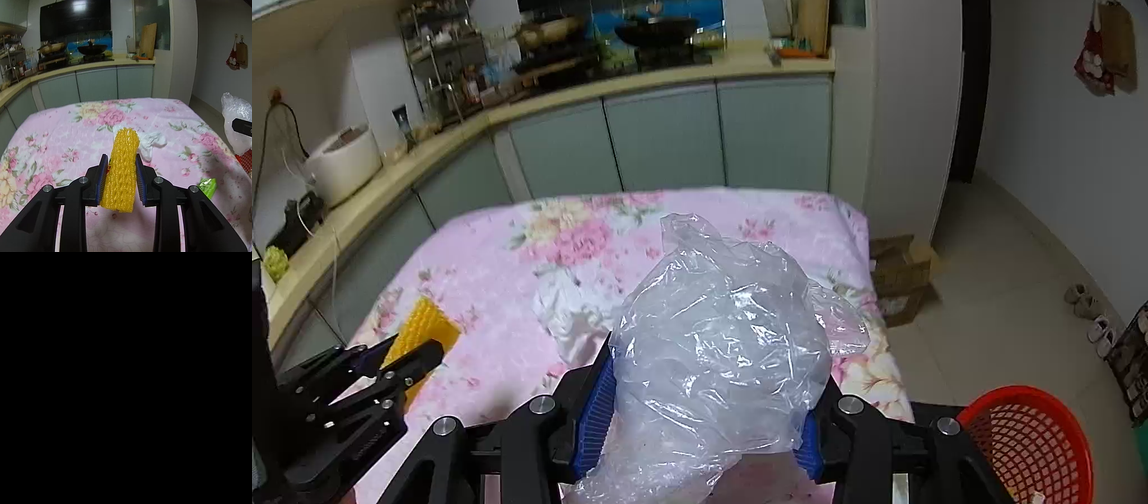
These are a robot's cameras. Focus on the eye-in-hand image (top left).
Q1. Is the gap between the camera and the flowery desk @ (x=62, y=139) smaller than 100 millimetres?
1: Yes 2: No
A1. 2

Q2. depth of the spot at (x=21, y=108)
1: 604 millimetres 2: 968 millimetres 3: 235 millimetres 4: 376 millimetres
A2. 1

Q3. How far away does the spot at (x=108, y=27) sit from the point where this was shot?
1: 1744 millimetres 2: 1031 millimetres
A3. 2

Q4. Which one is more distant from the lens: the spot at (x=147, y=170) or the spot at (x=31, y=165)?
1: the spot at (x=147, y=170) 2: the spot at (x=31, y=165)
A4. 2

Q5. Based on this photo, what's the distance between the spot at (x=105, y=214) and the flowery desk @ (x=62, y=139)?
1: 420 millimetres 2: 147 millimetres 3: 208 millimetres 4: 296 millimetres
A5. 3

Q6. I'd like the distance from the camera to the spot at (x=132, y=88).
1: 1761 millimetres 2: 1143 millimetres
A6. 2

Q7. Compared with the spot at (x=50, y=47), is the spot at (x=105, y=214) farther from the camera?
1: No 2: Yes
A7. 1

